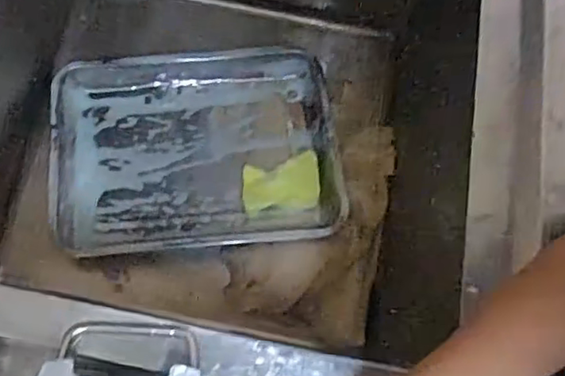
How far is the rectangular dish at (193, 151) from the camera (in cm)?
82.0
